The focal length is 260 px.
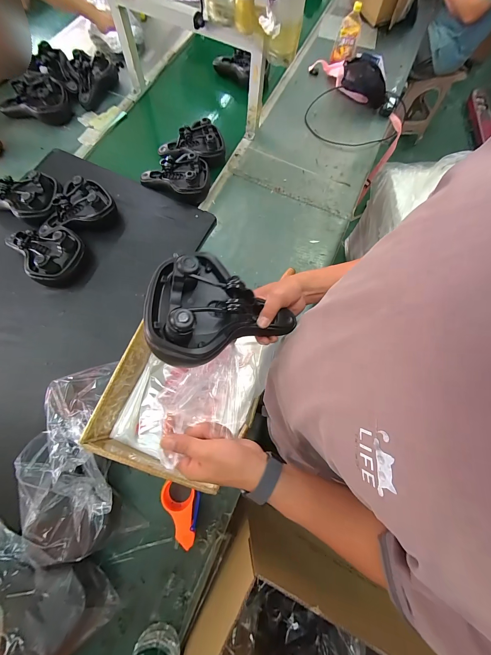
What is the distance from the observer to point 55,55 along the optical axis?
3.583 ft

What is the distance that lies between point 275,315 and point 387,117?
128.4 cm

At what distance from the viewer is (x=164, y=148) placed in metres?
1.027

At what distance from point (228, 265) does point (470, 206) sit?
2.477 feet

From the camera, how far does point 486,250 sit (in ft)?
0.557

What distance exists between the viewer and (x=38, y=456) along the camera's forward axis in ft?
1.966

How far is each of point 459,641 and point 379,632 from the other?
0.462m

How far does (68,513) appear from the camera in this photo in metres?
0.588

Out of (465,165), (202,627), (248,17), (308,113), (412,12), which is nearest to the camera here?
(465,165)

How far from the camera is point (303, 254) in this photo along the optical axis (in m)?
0.942

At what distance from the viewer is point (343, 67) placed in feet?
3.688

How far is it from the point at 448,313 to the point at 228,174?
1.053 meters

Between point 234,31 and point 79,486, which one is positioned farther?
point 234,31

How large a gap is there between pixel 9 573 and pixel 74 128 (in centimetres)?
147.2

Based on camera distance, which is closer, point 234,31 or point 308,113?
point 234,31

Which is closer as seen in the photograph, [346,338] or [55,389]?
[346,338]

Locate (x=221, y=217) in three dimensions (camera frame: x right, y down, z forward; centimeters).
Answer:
(-8.7, -40.2, 96.7)

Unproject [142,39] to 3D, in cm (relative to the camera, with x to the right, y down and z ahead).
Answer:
(-49.1, -136.7, 125.3)

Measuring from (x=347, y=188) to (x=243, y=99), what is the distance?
0.699 metres

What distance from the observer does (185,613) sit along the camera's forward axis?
24.74 inches

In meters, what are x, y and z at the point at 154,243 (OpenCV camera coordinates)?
(-0.307, -0.283, 0.895)

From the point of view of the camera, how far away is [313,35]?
51.66 inches

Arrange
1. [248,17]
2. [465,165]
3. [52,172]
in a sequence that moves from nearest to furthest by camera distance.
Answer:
[465,165], [248,17], [52,172]
